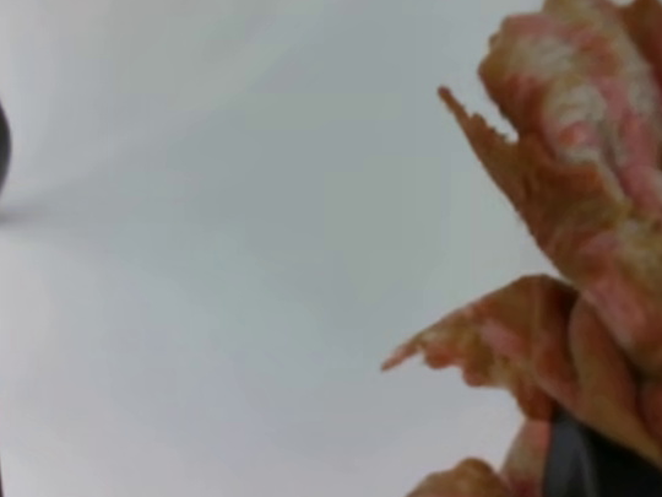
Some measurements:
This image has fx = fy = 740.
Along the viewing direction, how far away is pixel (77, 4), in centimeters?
22.2cm.
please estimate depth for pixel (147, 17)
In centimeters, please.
22.1cm.
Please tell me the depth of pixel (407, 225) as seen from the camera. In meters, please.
0.216m.
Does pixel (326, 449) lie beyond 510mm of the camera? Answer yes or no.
No.
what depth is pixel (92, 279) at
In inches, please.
8.8in.
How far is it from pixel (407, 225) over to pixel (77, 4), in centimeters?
11.8cm.
